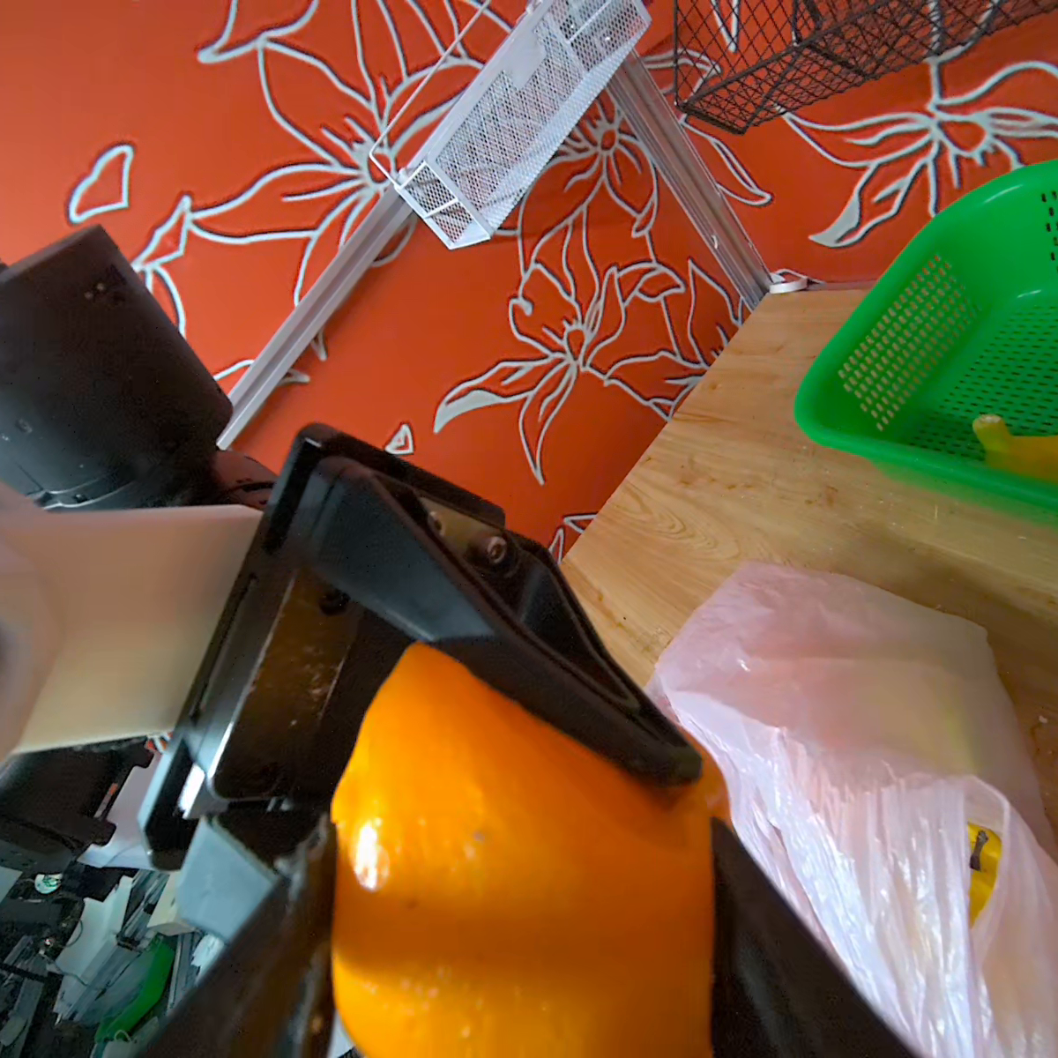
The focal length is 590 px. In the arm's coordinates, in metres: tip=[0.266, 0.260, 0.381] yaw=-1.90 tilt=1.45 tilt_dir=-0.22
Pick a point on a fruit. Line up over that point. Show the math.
Fruit: pixel (520, 935)
Going straight down, the gripper lands at: (514, 849)
Gap right in the image ≈ 0.012 m
Gap up in the image ≈ -0.018 m
Image right, in the arm's axes = (cos(yaw), sin(yaw)) = (cos(-1.90), sin(-1.90)) = (-0.323, -0.946)
Image up, in the arm's axes = (-sin(yaw), cos(yaw)) = (0.946, -0.323)
Move = gap right * image right + gap up * image up = 0.012 * (-0.323, -0.946) + (-0.018) * (0.946, -0.323) = (-0.021, -0.006) m
Target = tip + move = (0.266, 0.260) + (-0.021, -0.006) = (0.245, 0.254) m
Length of the move = sqrt((-0.021)^2 + (-0.006)^2) = 0.022 m
Already lined up (within 0.02 m)? 0.022 >= 0.02, so no
